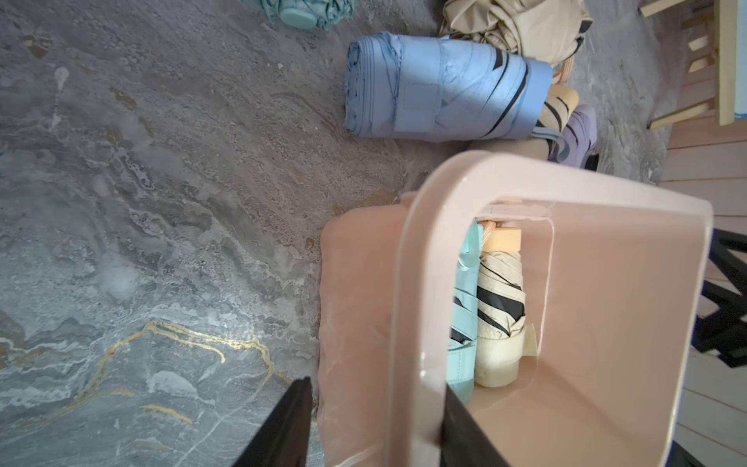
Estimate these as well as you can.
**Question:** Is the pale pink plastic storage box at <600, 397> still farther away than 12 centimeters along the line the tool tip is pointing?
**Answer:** No

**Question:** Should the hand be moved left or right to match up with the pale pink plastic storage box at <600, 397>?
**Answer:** Right

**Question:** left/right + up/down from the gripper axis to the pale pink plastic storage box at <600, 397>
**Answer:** Right: 21.5 centimeters, down: 14.1 centimeters

